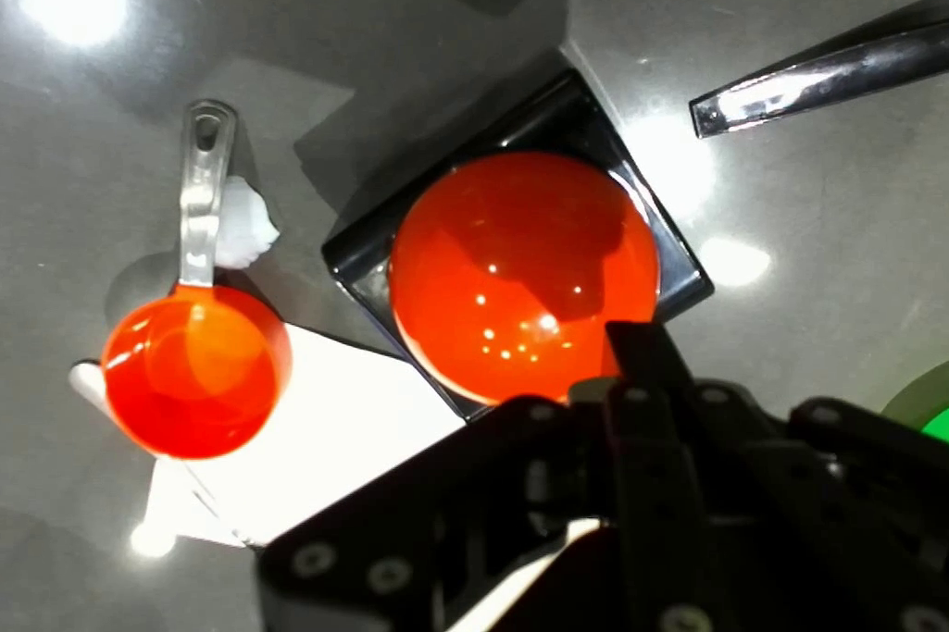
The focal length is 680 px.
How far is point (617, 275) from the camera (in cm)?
20.6
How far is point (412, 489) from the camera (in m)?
0.099
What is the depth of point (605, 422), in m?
0.120
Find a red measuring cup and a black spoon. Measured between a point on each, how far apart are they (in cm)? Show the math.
Red measuring cup: pixel (198, 377), depth ≈ 32.7 cm
Black spoon: pixel (888, 65), depth ≈ 26.8 cm
Offset in the image plane ≈ 32.7 cm
Depth offset = 32.7 − 26.8 = 5.9 cm
Distance = √(offset in the image plane² + depth offset²) = √(32.7² + 5.9²) = 33.2 cm
